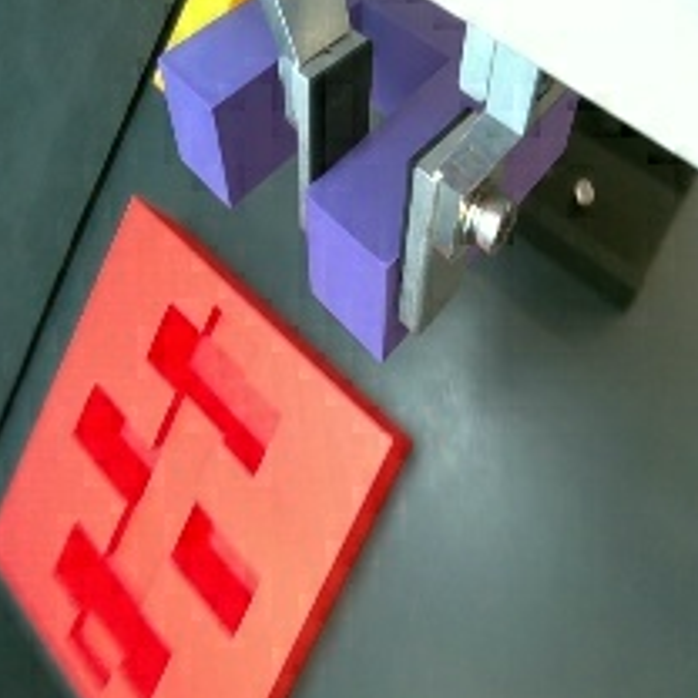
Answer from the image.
Q: Which one is farther, camera-wise: the spot at pixel <65, 320> or the spot at pixel <290, 568>?
A: Of the spot at pixel <65, 320> and the spot at pixel <290, 568>, the camera is farther from the spot at pixel <65, 320>.
Q: Looking at this photo, is the spot at pixel <115, 407> or the spot at pixel <233, 95> farther from where the picture was taken?
A: Comparing the spot at pixel <115, 407> with the spot at pixel <233, 95>, the object at greater depth is the spot at pixel <115, 407>.
Q: The spot at pixel <394, 377> is how far from the camera in mm?
A: From where the picture was taken, the spot at pixel <394, 377> is about 352 millimetres away.
Q: Range to the spot at pixel <266, 521> in mm?
A: The spot at pixel <266, 521> lies at roughly 315 millimetres from the camera.
Q: Compute the depth of the spot at pixel <360, 360> in camera coordinates. (in mm)
A: In this image, the depth of the spot at pixel <360, 360> is roughly 361 millimetres.
